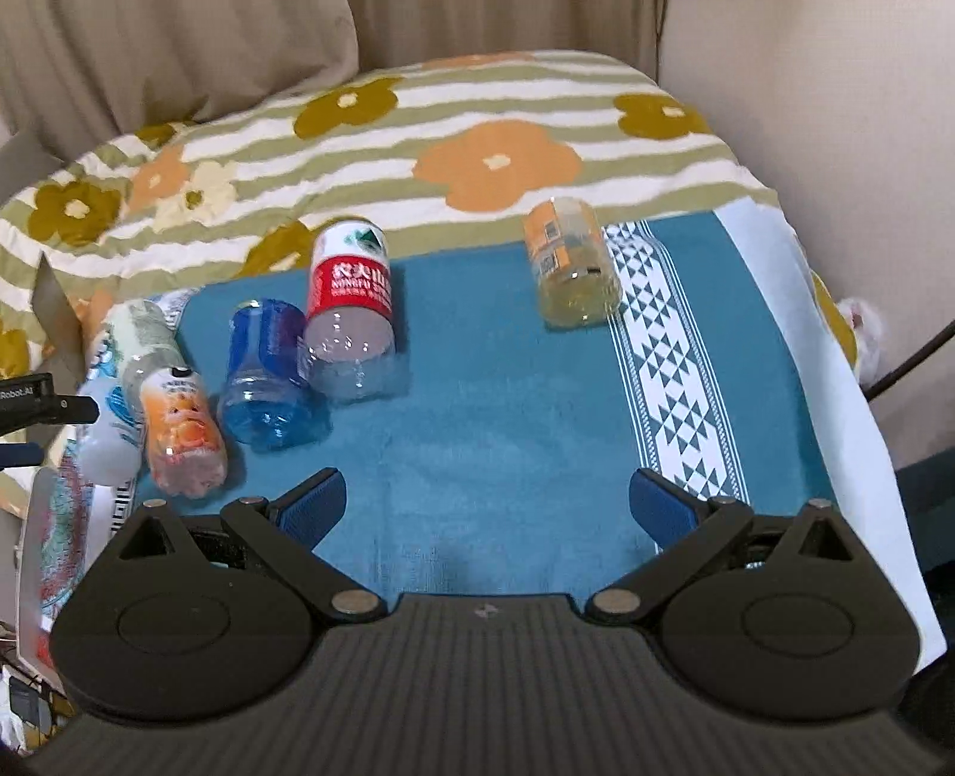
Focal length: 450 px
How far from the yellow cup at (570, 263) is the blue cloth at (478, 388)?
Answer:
10 cm.
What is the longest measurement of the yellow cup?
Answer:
10 cm.
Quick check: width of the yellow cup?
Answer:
6 cm.
